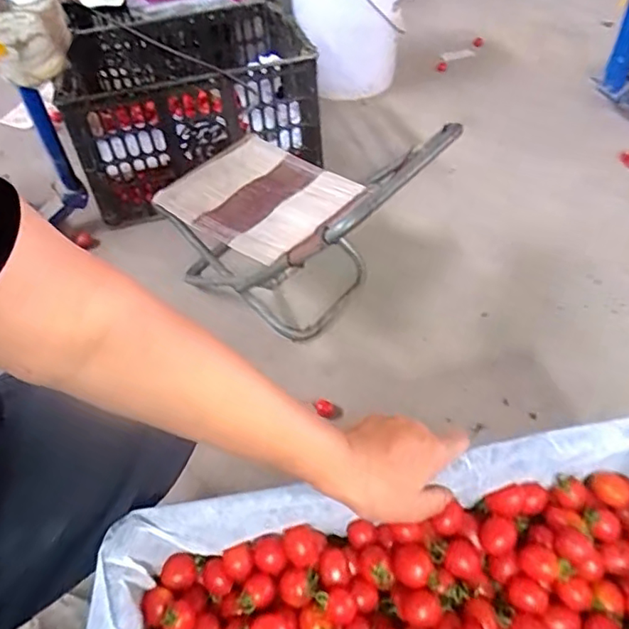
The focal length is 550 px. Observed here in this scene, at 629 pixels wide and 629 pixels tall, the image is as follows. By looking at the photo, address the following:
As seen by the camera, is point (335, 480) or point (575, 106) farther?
point (575, 106)

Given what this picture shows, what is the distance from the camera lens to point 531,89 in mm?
1342

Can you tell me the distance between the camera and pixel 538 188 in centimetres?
115.2

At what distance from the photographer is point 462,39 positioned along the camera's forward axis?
1.587 meters

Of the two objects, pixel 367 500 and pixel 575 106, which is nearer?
pixel 367 500

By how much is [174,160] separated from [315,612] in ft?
2.813

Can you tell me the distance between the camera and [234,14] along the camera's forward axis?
1.201m

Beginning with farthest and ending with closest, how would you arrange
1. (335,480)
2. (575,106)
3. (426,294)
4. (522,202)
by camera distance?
(575,106) > (522,202) > (426,294) > (335,480)

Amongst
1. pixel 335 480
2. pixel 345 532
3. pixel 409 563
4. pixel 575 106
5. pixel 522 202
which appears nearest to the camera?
pixel 335 480

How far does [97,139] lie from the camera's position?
991 mm

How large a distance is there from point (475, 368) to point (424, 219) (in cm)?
35.6

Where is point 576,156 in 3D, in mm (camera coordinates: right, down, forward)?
(581, -351, 1196)

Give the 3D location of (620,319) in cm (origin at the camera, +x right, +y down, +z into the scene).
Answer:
(50.0, 0.5, 91.1)

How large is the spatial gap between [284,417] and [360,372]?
519mm

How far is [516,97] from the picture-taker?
1.357 meters

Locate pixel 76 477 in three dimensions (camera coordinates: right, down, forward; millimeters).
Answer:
(-189, 128, 449)

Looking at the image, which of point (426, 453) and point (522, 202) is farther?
point (522, 202)

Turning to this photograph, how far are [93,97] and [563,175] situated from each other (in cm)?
96.3

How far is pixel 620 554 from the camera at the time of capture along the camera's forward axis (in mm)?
486

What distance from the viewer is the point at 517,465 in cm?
47.3

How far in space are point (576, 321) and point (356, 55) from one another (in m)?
0.869

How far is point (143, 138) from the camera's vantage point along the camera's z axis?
101.3cm

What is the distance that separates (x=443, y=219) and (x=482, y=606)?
80.4cm
